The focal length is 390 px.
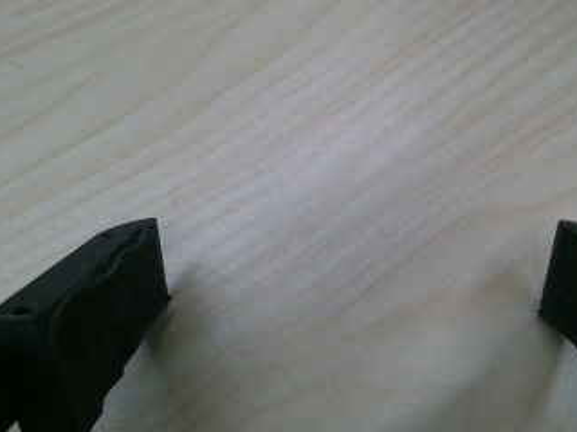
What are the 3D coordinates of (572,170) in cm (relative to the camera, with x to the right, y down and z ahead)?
(8.4, -1.4, 10.9)

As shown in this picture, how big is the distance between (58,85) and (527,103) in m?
0.155

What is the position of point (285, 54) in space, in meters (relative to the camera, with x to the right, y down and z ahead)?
(-0.001, -0.056, 0.136)

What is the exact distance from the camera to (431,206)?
0.108 meters

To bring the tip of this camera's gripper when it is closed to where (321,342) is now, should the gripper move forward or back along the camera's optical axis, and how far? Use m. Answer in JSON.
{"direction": "back", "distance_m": 0.017}

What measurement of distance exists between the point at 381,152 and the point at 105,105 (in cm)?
9.0

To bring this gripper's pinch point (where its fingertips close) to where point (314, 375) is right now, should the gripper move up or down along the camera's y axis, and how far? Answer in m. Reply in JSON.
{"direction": "down", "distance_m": 0.030}

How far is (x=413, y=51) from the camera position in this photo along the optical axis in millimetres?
133

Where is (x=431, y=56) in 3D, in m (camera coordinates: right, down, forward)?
(0.050, -0.055, 0.131)

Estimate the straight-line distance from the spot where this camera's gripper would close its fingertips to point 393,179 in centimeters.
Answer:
2.2

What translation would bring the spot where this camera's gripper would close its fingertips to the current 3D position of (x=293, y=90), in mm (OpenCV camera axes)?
(-17, -49, 16)

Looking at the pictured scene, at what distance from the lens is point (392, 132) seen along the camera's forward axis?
11.9 cm

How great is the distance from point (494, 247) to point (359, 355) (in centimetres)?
4.7

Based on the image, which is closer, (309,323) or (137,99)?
(309,323)

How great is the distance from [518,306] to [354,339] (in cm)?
4.2

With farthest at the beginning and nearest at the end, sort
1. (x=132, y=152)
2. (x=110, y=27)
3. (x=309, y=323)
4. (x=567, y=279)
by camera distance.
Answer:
1. (x=110, y=27)
2. (x=132, y=152)
3. (x=309, y=323)
4. (x=567, y=279)

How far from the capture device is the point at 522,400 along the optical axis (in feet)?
0.280

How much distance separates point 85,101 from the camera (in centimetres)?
13.3

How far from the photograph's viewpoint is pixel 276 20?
0.143 m

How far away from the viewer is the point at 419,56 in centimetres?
13.2

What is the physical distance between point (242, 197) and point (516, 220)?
0.077 m

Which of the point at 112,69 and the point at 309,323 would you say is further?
the point at 112,69

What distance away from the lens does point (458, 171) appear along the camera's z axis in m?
0.112

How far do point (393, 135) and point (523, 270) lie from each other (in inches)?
2.09

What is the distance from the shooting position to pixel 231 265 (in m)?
0.105

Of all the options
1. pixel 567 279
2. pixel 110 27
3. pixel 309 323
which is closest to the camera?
pixel 567 279
